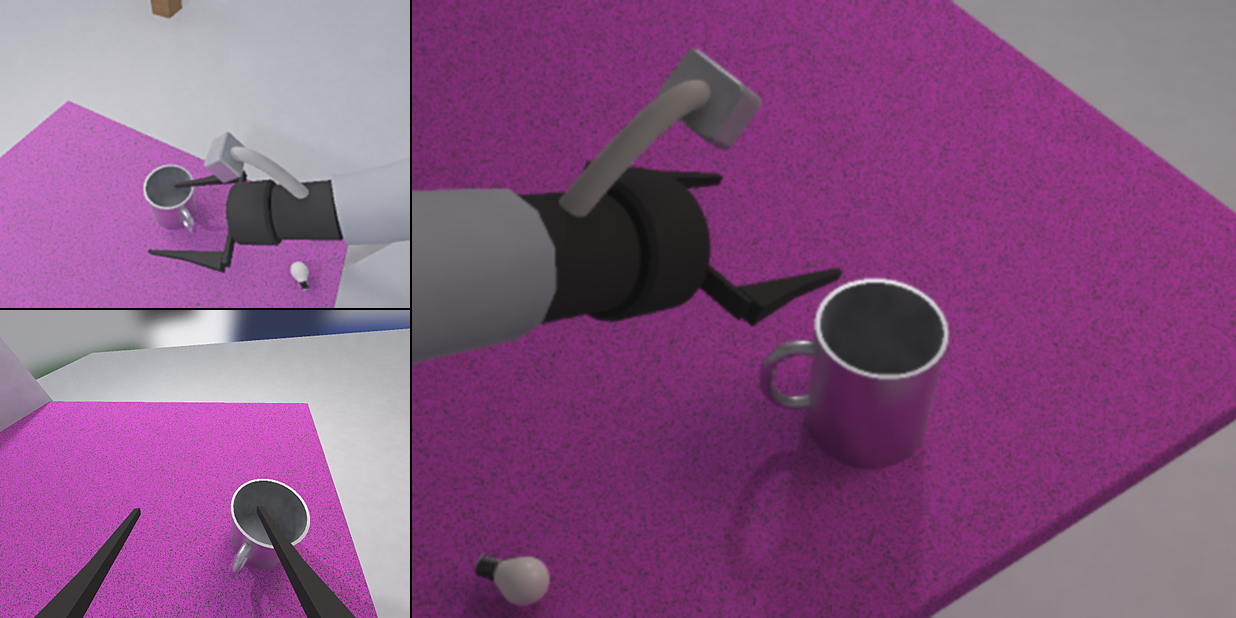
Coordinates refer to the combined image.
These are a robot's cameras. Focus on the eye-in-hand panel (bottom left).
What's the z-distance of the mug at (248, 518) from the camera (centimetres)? about 29.7 cm
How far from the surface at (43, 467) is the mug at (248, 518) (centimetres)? about 55.8 cm
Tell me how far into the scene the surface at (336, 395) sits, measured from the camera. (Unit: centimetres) about 182.6 cm
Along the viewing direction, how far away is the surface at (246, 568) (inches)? about 9.9 in
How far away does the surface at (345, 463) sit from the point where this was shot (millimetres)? about 1211 mm
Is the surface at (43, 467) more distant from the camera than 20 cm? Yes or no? yes
